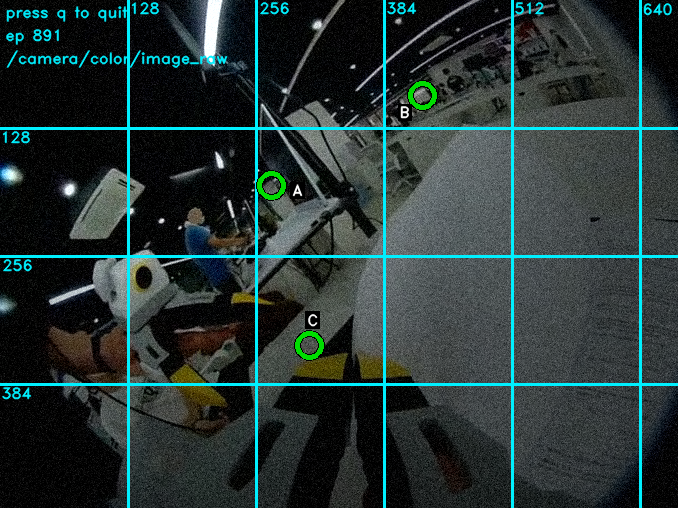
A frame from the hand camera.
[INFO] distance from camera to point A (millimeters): 5071
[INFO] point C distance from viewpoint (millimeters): 343
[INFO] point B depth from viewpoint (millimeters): 4162
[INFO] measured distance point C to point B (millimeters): 5919
